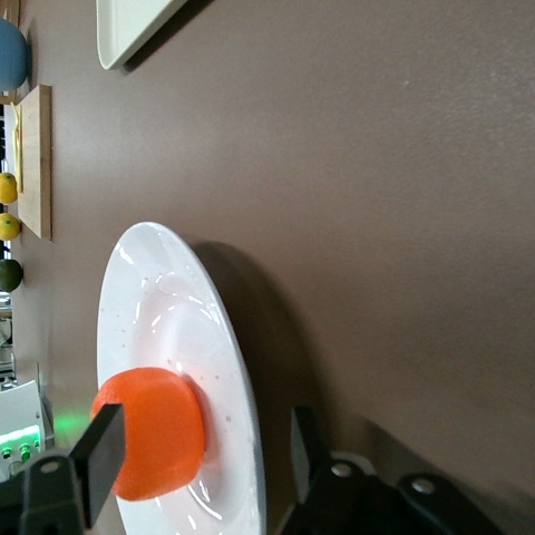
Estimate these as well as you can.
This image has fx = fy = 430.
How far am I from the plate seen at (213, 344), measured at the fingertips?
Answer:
Approx. 2.9 inches
